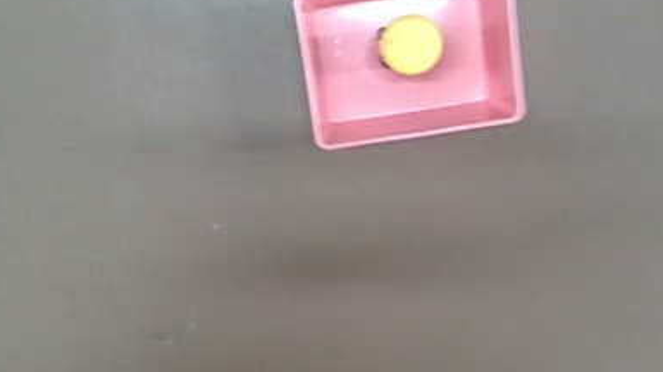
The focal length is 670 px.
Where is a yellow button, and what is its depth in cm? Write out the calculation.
Location: (410, 43)
Opposite edges: (379, 45), (443, 45)
Apparent size = 443 - 379 = 64 px
Physical size ≈ 4.2 cm
Distance = focal length · physical size / apparent size = 670 · 4.2 / 64 = 44.0 cm
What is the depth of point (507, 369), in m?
0.573
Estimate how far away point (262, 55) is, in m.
0.520
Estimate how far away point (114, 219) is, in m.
0.552
